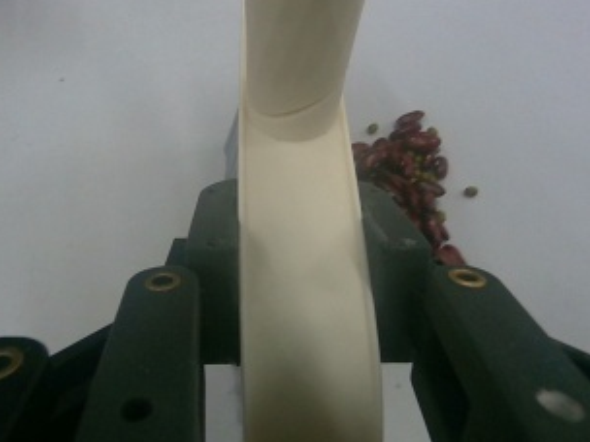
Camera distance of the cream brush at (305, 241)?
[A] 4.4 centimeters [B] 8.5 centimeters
B
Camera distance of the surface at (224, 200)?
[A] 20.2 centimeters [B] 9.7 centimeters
B
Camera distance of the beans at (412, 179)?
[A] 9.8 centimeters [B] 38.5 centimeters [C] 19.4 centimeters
C
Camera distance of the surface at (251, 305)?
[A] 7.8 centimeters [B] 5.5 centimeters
A
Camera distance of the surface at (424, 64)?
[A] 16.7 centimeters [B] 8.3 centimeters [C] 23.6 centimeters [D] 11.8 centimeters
C
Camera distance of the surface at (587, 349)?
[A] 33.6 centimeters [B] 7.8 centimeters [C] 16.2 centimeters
C
